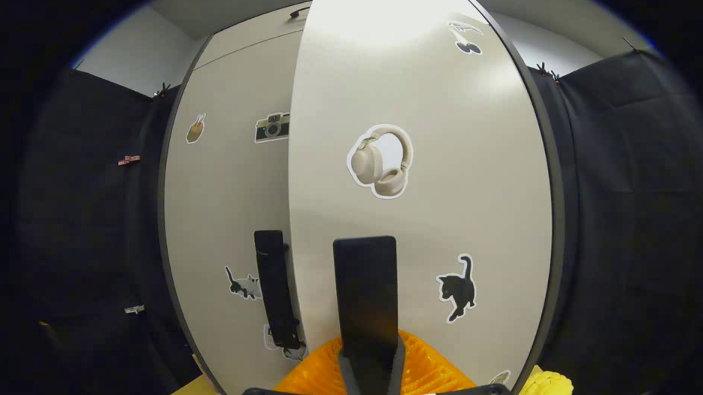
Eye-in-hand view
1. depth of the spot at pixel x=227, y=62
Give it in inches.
7.5 in
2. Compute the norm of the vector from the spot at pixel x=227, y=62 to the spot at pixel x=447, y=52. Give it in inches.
8.2 in
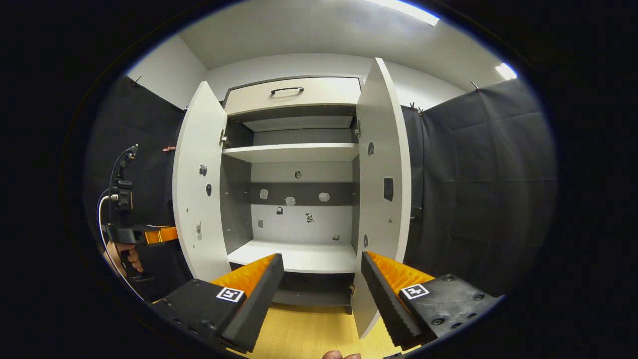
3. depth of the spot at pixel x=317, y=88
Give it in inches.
8.7 in
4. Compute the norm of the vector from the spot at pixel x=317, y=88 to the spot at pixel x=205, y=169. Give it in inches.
8.9 in
